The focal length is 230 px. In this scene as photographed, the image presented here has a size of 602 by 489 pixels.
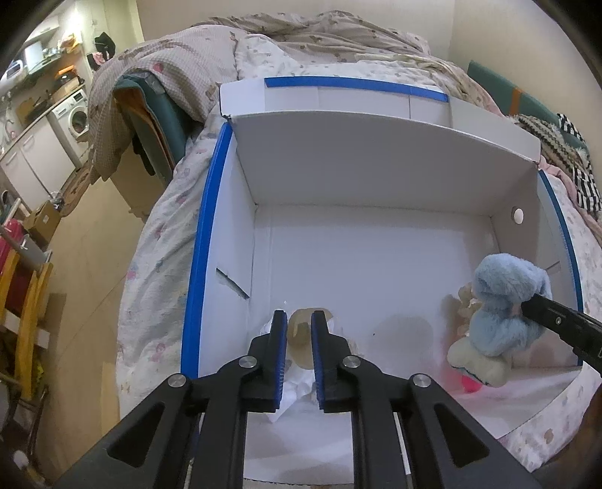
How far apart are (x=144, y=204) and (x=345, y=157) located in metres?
0.914

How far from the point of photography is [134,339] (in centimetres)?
21.4

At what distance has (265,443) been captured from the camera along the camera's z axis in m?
0.159

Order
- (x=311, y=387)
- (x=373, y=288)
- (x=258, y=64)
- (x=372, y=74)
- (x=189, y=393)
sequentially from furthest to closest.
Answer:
(x=372, y=74) → (x=258, y=64) → (x=373, y=288) → (x=311, y=387) → (x=189, y=393)

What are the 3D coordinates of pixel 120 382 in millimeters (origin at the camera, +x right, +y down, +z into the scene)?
(-214, 152, 186)

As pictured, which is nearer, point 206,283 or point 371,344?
point 206,283

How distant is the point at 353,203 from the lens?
248 mm

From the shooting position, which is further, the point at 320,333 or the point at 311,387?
the point at 311,387

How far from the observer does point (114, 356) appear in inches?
25.48

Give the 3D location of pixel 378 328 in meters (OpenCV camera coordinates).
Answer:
(0.076, 0.069, 0.204)

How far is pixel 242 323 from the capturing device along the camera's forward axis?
193mm

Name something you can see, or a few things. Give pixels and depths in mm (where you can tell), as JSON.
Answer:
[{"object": "washing machine", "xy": [73, 114]}, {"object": "bed", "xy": [158, 293], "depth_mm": 235}, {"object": "rumpled quilt", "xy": [338, 34]}, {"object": "white box", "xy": [376, 158], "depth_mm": 183}]

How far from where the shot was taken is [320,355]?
8.5cm

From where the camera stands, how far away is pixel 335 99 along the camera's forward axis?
1.031 feet

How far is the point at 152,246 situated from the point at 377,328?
0.289m

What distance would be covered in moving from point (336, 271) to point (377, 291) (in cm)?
4.6

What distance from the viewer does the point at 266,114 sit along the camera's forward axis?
0.145 meters

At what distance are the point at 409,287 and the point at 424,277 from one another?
2.3 cm
